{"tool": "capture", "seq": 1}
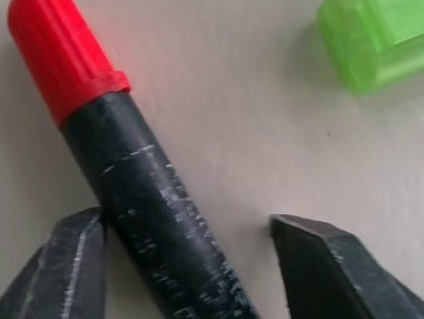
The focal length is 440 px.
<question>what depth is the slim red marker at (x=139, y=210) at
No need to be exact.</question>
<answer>Around 87 mm.</answer>
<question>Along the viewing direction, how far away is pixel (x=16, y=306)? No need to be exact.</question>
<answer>It's about 61 mm away.</answer>
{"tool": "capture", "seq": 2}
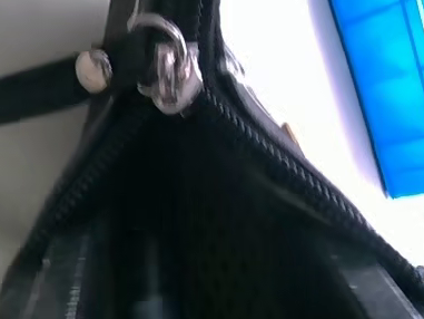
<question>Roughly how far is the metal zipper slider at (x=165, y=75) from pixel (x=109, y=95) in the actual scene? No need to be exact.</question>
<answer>About 11 mm, straight-line.</answer>
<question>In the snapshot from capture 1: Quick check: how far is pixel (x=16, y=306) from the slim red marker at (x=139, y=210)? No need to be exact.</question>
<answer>Straight line: 32 mm.</answer>
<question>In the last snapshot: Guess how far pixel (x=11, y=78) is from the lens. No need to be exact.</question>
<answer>Close to 77 mm.</answer>
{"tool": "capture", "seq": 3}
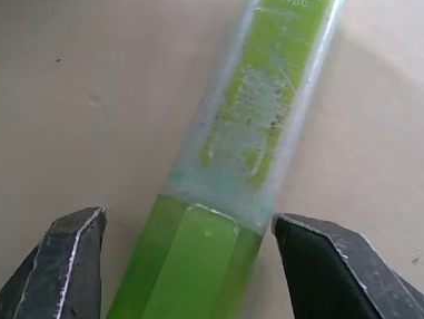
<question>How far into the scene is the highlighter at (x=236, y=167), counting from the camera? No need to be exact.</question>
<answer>Depth: 98 mm.</answer>
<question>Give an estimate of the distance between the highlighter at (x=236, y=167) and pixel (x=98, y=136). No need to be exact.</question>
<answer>Looks like 36 mm.</answer>
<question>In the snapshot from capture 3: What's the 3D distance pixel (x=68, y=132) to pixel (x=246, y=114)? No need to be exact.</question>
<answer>That's roughly 44 mm.</answer>
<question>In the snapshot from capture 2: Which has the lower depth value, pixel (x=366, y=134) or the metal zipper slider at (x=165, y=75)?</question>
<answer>Going with the metal zipper slider at (x=165, y=75).</answer>
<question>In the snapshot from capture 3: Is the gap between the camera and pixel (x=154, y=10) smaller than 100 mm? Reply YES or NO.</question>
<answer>NO</answer>
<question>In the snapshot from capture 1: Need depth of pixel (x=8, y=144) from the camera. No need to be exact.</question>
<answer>It's about 99 mm away.</answer>
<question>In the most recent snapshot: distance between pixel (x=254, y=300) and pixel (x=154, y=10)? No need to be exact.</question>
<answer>Roughly 82 mm in a straight line.</answer>
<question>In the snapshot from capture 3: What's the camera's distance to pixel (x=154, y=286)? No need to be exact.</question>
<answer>The depth is 87 mm.</answer>
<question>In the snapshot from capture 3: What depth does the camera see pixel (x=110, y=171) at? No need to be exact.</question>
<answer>It's 105 mm away.</answer>
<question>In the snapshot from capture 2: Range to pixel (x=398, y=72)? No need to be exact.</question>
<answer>Its depth is about 468 mm.</answer>
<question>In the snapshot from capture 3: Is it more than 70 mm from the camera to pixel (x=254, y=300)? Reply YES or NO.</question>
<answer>YES</answer>
